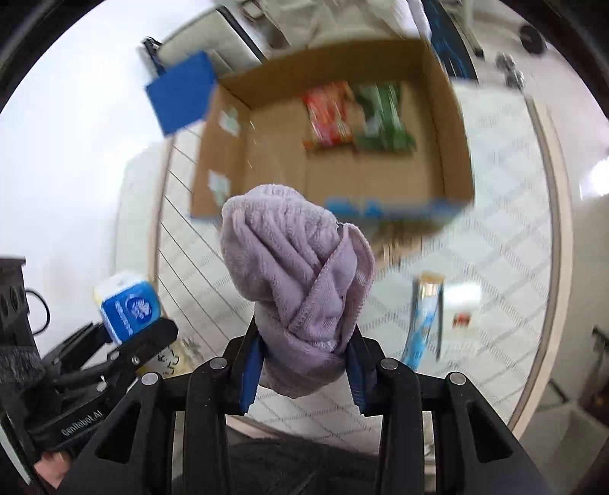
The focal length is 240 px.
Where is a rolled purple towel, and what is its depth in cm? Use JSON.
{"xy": [297, 274], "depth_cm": 8.7}
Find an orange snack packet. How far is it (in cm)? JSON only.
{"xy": [329, 114], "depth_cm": 30.4}
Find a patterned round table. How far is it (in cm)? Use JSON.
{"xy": [495, 267], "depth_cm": 24.1}
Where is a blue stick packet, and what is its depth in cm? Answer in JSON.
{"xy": [423, 320], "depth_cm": 27.4}
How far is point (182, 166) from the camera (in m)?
0.483
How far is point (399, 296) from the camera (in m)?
0.298
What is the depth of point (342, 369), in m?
0.098
